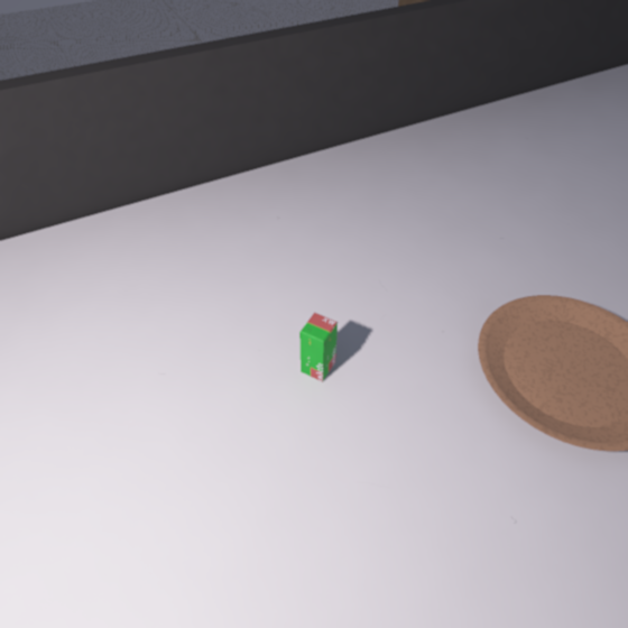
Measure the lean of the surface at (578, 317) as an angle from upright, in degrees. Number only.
67
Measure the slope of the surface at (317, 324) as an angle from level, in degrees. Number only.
0
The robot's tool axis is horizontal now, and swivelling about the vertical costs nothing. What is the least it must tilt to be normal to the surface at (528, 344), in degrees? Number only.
90
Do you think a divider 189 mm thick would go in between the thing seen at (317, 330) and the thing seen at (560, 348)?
no
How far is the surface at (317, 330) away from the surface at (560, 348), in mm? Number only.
201
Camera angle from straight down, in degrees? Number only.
41
